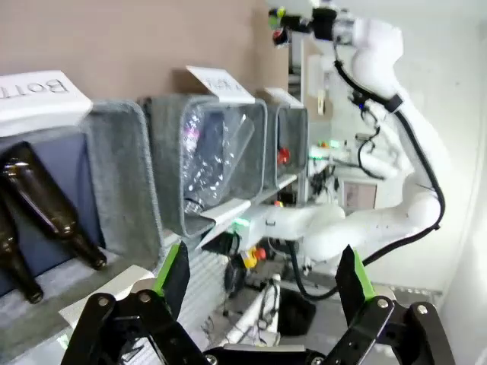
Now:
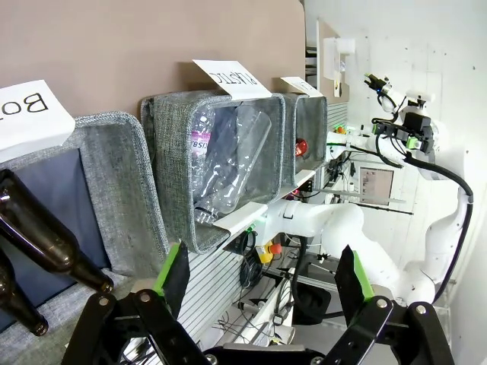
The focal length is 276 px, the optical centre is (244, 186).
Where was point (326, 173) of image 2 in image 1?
[310, 187]
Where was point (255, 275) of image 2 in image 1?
[239, 280]
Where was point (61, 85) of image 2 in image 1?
[73, 77]
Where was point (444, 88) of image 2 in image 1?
[427, 104]
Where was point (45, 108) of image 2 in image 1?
[64, 90]
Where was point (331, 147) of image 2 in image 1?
[314, 161]
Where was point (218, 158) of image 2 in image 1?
[205, 155]
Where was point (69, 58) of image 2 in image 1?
[82, 55]
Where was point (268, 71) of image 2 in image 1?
[254, 83]
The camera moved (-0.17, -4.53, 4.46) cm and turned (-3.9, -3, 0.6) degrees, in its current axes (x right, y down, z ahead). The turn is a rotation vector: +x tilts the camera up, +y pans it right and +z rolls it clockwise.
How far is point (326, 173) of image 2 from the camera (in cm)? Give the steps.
In image 1: (310, 187)
Lens distortion: small
With the camera's turn undone = (310, 187) rotated by (3.9, 3, -0.6) degrees = (326, 167)
Disparity in y = 167 - 173 = -6 px, too small to triangulate
Depth ≈ 203.4 cm
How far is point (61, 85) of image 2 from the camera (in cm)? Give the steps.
In image 1: (73, 77)
Lens distortion: too large to triangulate
Depth ≈ 24.9 cm
